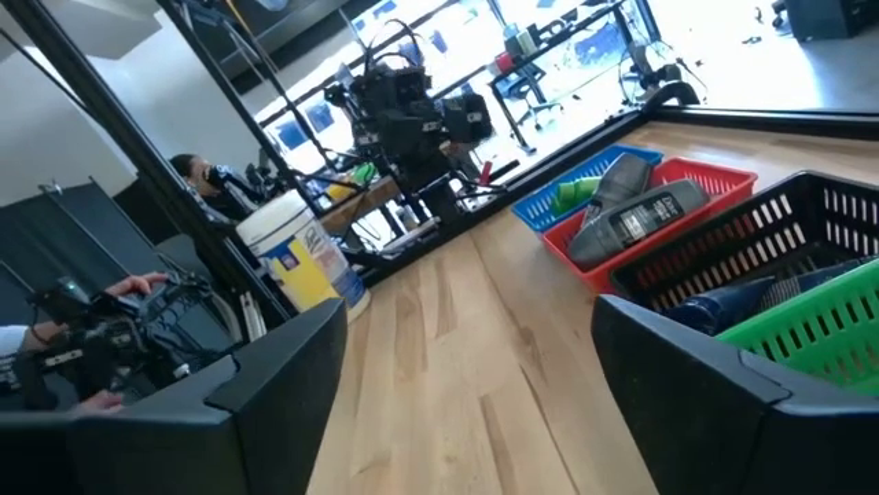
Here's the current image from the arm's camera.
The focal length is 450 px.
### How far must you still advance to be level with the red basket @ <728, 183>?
264 mm

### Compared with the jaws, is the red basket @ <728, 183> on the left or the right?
right

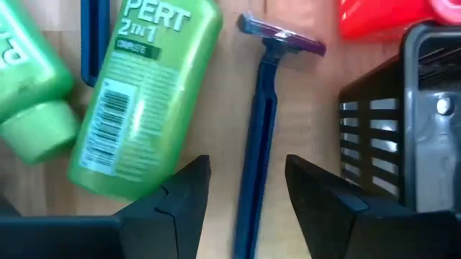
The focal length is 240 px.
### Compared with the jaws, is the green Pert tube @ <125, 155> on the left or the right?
left

